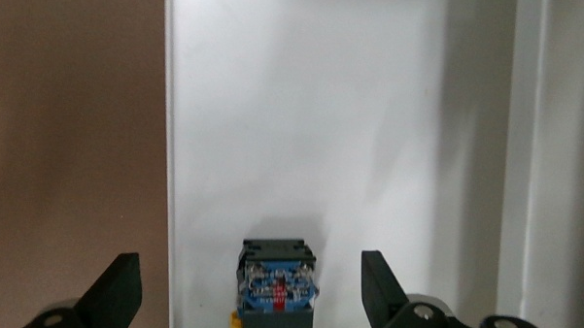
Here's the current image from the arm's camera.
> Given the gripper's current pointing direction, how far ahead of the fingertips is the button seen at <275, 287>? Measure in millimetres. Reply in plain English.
Measured along the approach axis, the fingertips are short of the button seen at <275, 287> by 18 millimetres.
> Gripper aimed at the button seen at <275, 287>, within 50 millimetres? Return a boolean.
true
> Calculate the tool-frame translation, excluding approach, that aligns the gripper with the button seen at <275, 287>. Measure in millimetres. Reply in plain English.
To center the button seen at <275, 287> on the tool axis, the gripper moves 11 millimetres to the right and 24 millimetres down.
